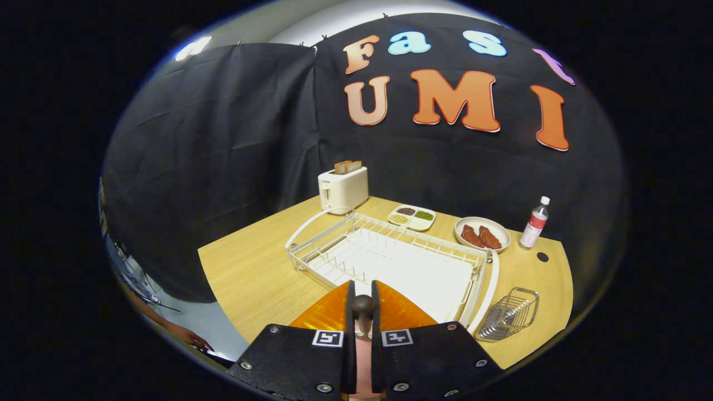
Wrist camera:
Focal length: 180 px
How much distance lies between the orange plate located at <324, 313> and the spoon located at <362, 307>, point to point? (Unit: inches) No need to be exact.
1 inch
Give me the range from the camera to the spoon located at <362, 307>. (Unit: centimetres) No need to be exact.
9 centimetres
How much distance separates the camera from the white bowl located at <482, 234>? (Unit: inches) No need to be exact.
19 inches
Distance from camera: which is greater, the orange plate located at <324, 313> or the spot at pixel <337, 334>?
the orange plate located at <324, 313>
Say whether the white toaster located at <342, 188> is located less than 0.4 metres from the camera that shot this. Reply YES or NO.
NO
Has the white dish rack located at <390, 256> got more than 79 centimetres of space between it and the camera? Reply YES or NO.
NO
